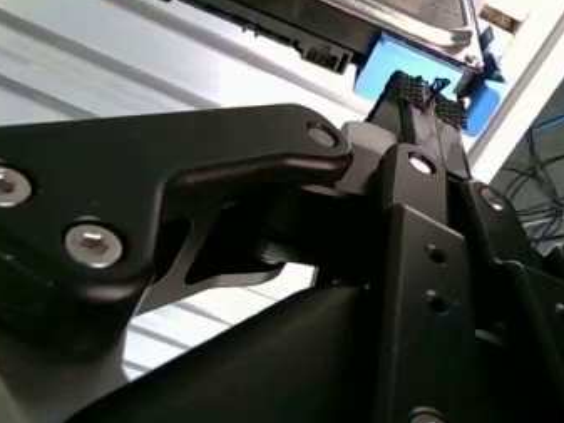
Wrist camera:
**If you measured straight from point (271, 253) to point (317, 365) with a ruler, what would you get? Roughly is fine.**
35 mm.

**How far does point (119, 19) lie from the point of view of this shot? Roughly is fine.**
361 mm.

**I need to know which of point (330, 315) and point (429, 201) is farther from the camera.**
Point (429, 201).

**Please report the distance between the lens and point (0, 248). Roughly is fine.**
71 mm.

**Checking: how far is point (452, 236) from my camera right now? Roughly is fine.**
99 mm.

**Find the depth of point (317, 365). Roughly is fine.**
78 mm.

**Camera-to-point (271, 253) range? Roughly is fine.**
111 mm.

